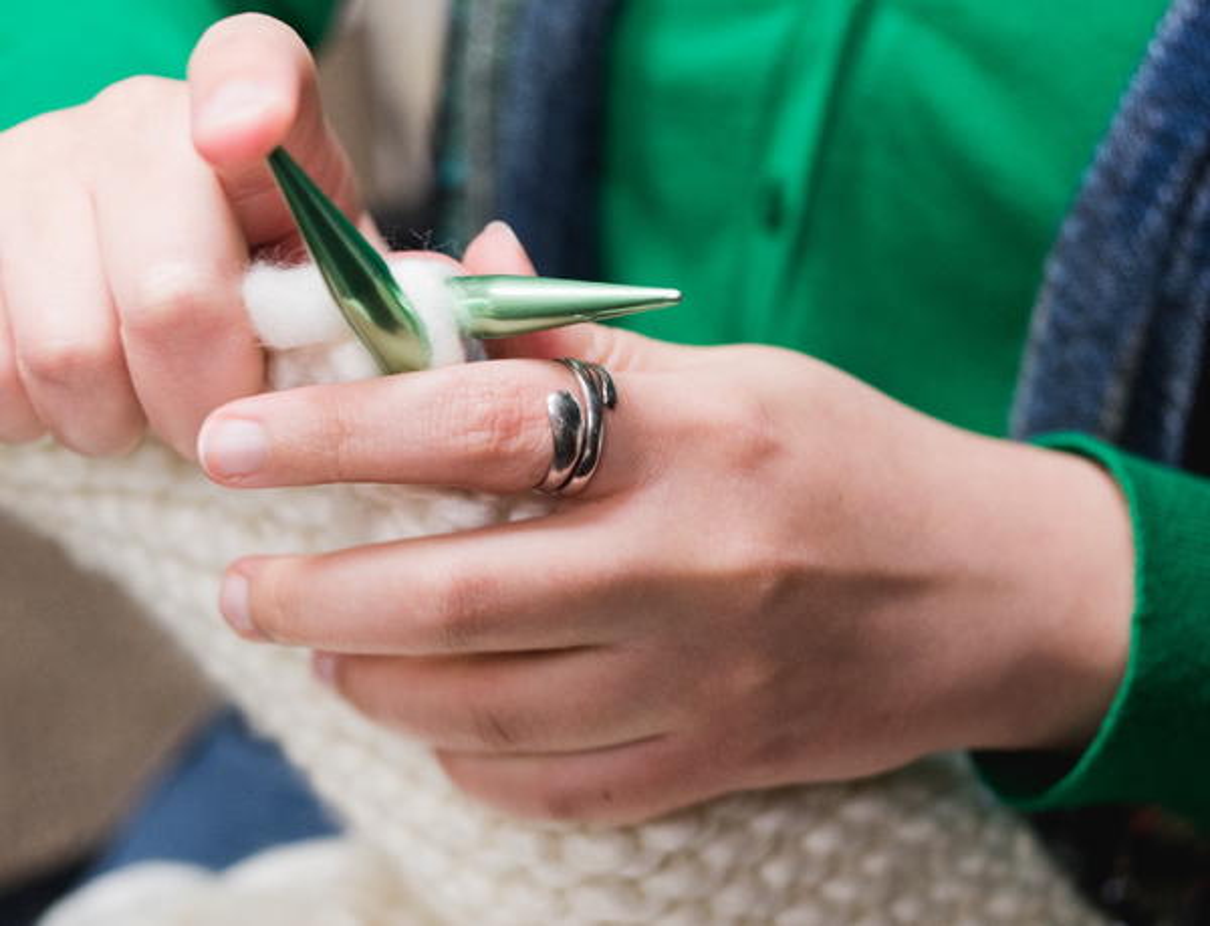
[request] So how far is the silver ring @ (577, 428) from the spot at pixel (557, 394)? Measure in meters. Leave out the unit.
[reply] 0.006
[request] So how far is the spot at pixel (601, 733) from the spot at pixel (952, 692)? Measure in meters. Leave out the unit.
[reply] 0.069
[request] Can you tell how far the silver ring @ (577, 428) is from the camera? Measure in meters. Leave out the unit.
[reply] 0.259
[request] Would the spot at pixel (243, 376) be more than 0.1 meters from the camera in this shot? Return a boolean.
[reply] True
[request] Estimate depth: the spot at pixel (557, 394). Measure in meters. Leave out the unit.
[reply] 0.258
[request] Range to the spot at pixel (952, 692)? Measure in meters. Leave out the unit.
[reply] 0.311
[request] How far into the scene is the spot at pixel (601, 733), counting from the camera? Measure in meters. Leave out the unit.
[reply] 0.289
